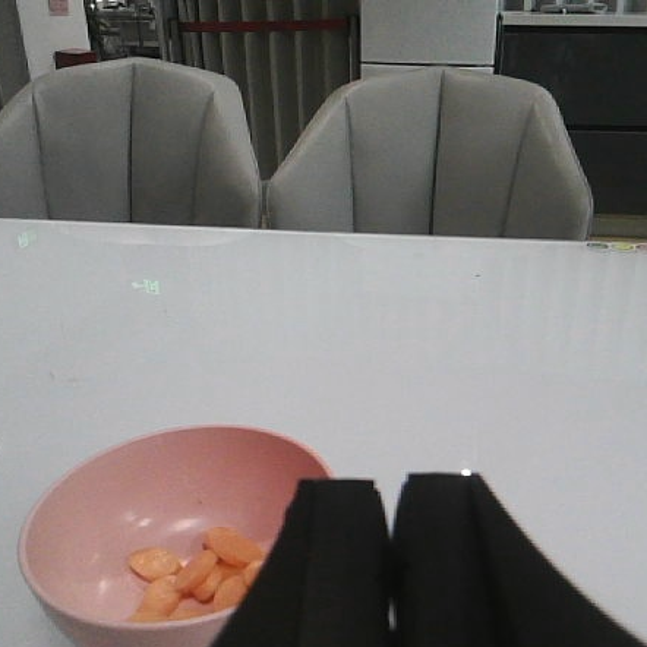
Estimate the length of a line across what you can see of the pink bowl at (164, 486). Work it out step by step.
True size ≈ 12.7 cm
Edge pixels: (75, 643), (226, 426)
Size in the image = √((226 - 75)² + (643 - 426)²) = 264 px
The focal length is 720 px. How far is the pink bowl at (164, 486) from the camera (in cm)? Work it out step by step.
Depth = focal length × true size / size in the image = 720 × 12.7 / 264 = 34.6 cm
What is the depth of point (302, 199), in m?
1.094
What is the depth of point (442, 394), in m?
0.531
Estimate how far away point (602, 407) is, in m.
0.515
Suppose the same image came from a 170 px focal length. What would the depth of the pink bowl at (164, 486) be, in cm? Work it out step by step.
Depth = focal length × true size / size in the image = 170 × 12.7 / 264 = 8.2 cm
